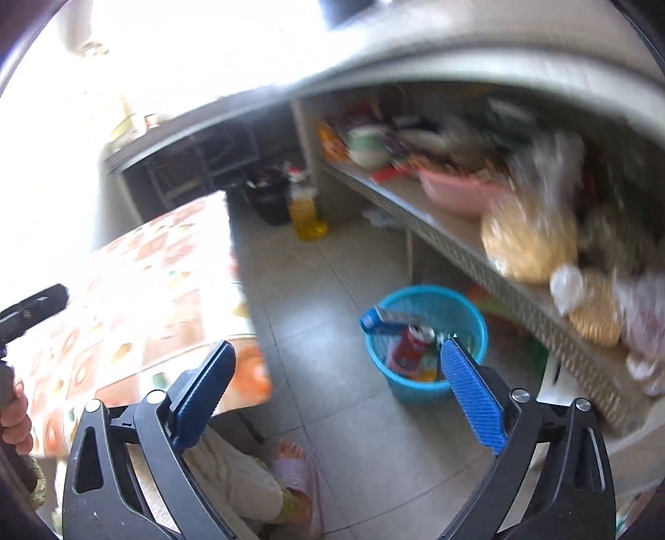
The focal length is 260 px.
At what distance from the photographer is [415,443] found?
18.80 inches

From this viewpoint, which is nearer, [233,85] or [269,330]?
[269,330]

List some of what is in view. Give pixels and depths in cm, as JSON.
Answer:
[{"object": "yellow oil bottle", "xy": [306, 214], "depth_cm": 115.1}, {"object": "blue bottle", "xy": [380, 322], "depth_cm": 46.6}, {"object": "pink slipper", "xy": [297, 470], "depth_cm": 43.1}, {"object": "blue basket", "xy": [426, 343], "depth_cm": 48.5}, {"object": "grey floor", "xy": [358, 436], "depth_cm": 51.8}]

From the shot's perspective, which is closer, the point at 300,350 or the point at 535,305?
the point at 535,305

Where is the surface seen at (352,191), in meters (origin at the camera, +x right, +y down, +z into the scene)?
(0.057, -0.393, 1.187)

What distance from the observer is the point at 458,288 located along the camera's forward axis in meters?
0.804

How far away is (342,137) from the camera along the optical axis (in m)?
0.907

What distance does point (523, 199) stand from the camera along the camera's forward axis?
33.2 centimetres

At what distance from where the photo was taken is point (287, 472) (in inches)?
16.18

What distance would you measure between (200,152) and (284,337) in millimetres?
1227

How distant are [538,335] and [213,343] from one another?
43.1 centimetres

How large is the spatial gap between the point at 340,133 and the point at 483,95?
0.568 meters

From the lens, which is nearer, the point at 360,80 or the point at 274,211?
the point at 360,80

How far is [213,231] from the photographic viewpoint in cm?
39.7

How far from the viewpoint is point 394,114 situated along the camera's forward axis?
98.9cm

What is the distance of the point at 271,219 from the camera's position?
1.337 m

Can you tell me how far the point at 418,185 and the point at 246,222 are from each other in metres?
1.166

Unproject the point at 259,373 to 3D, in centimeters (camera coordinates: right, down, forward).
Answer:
(-6.8, 8.4, 19.5)
